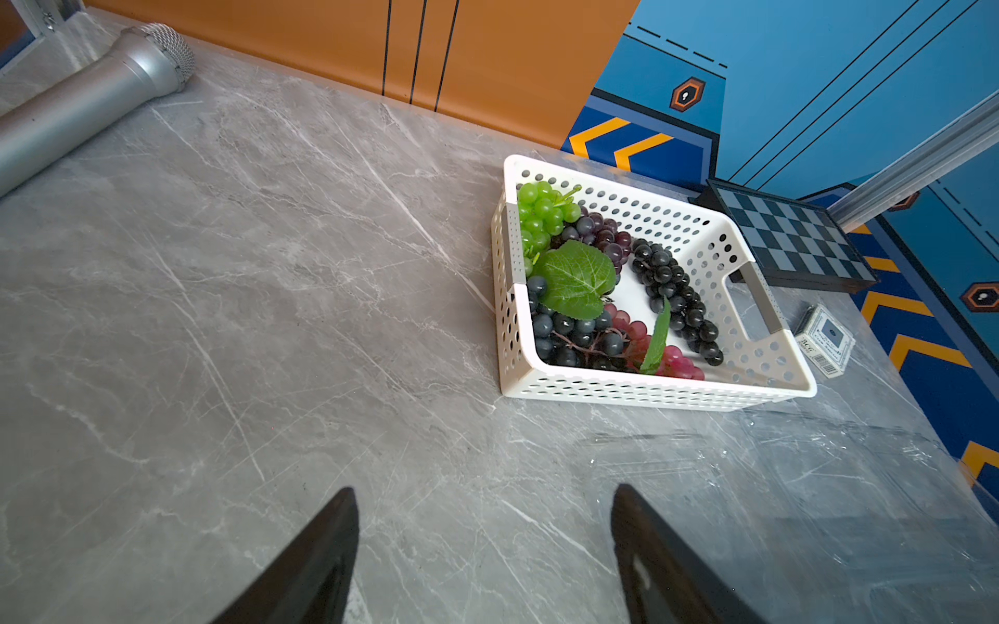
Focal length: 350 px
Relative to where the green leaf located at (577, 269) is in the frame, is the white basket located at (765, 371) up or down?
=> down
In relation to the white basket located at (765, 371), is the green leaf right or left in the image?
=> left
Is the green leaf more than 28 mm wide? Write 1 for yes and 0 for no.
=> 1
